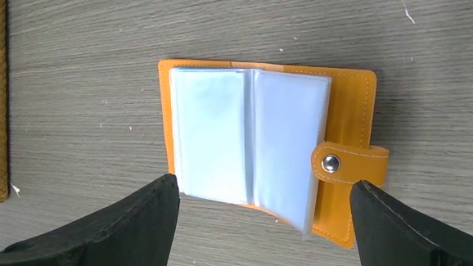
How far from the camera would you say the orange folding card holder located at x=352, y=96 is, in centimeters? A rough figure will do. 19
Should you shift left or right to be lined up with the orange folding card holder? right
